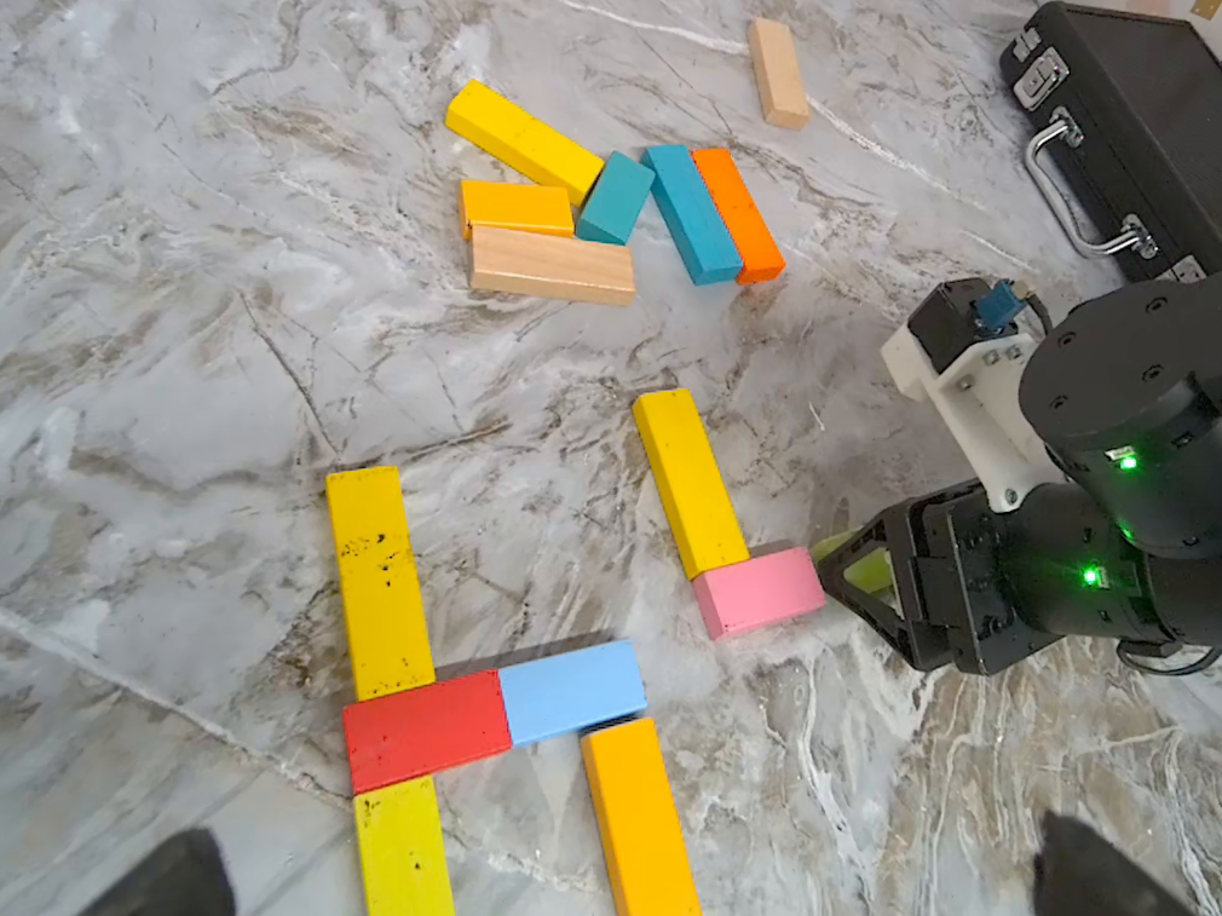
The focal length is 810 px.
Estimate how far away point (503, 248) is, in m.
0.427
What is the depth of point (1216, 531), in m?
0.234
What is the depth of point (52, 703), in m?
0.289
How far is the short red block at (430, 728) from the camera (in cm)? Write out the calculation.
Actual span ≈ 5.8 cm
Opposite edges: (348, 751), (503, 709)
Span in pixels = sqrt((503 - 348)^2 + (751 - 709)^2) = 161 px
Distance = focal length * actual span / span in pixels = 810 * 5.8 / 161 = 29.2 cm
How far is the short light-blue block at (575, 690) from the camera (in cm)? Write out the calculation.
Actual span ≈ 5.9 cm
Opposite edges: (504, 708), (640, 674)
Span in pixels = sqrt((640 - 504)^2 + (708 - 674)^2) = 140 px
Distance = focal length * actual span / span in pixels = 810 * 5.9 / 140 = 34.1 cm
